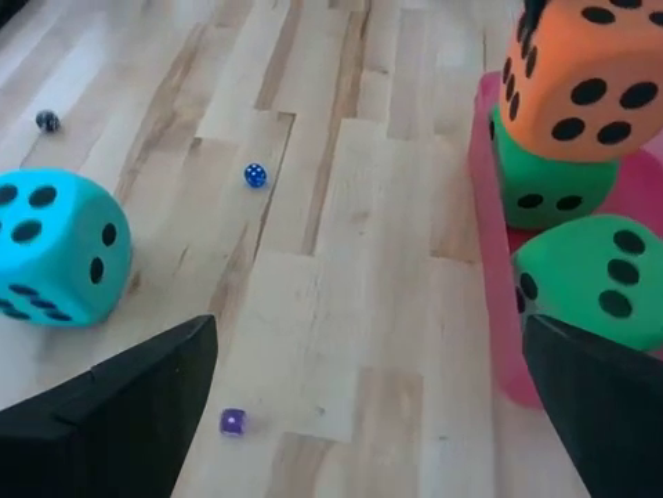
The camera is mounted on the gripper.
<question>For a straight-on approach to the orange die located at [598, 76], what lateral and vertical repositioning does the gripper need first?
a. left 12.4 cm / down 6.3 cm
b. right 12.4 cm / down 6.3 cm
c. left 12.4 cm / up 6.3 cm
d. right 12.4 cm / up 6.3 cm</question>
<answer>d</answer>
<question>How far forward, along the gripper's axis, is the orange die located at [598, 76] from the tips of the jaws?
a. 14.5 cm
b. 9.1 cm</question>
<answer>a</answer>
